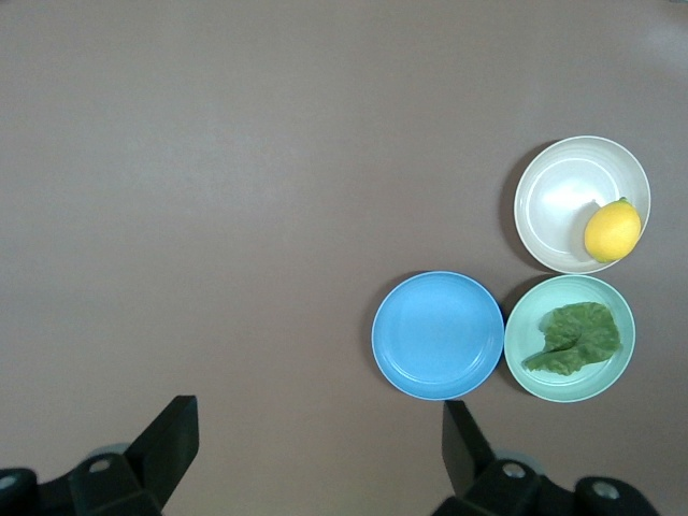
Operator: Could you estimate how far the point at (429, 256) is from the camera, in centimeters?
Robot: 63.0cm.
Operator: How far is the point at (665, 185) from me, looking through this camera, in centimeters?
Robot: 61.8cm.
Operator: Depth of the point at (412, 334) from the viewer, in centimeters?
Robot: 63.8cm.
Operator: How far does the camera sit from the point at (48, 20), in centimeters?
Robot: 58.4cm.
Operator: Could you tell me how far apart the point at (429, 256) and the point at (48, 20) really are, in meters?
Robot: 0.639m.
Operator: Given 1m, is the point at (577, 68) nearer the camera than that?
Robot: Yes.
